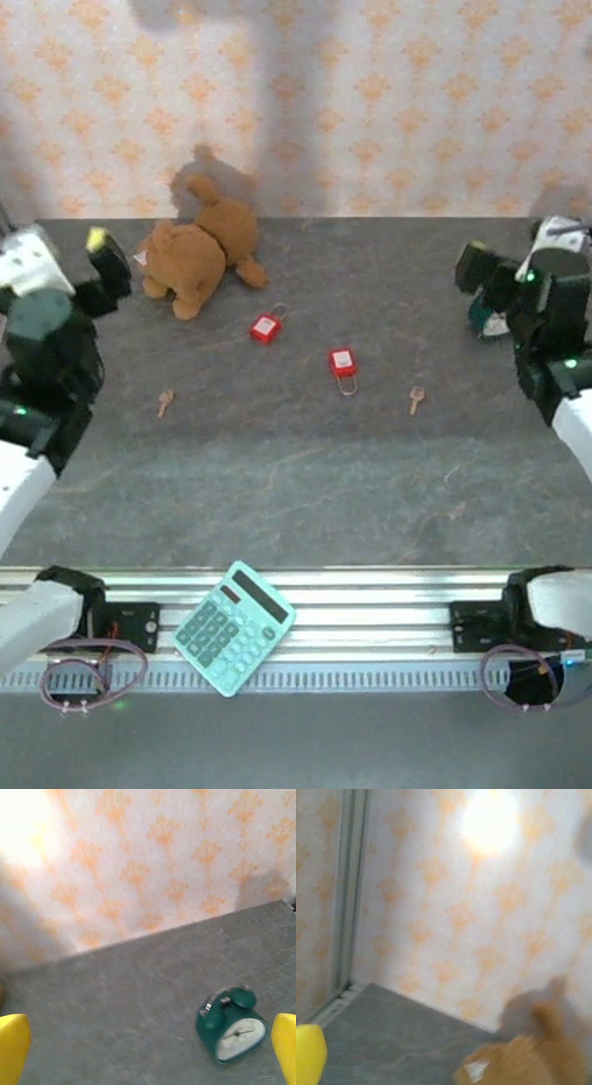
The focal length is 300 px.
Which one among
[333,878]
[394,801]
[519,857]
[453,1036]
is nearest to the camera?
[519,857]

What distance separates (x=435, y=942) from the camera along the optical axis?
58.3 centimetres

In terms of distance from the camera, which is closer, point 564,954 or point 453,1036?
point 564,954

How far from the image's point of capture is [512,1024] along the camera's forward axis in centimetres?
59.4

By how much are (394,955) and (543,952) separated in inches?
11.80

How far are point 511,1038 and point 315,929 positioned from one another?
0.43m

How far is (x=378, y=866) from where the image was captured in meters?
0.56

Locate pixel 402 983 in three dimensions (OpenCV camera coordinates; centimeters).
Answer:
(-8.8, 10.0, 64.9)

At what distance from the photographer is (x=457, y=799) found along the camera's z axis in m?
0.47

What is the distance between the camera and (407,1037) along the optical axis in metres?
0.56

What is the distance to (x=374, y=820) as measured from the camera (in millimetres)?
528

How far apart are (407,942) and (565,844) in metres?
0.34

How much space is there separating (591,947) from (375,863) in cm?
41.1

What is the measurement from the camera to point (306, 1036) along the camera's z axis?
0.09 m

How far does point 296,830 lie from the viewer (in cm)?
42.5

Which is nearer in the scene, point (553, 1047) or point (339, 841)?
point (553, 1047)

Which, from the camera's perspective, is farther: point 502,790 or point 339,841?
point 339,841

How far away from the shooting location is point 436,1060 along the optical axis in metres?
0.53

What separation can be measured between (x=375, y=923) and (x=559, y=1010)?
0.40 metres

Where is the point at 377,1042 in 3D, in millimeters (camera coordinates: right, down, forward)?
(-117, 186, 537)

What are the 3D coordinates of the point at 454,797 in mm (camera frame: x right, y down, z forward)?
(18, -220, 468)

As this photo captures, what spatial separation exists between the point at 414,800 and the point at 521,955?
0.32 meters

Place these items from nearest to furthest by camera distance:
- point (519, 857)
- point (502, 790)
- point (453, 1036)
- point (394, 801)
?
point (502, 790)
point (519, 857)
point (394, 801)
point (453, 1036)
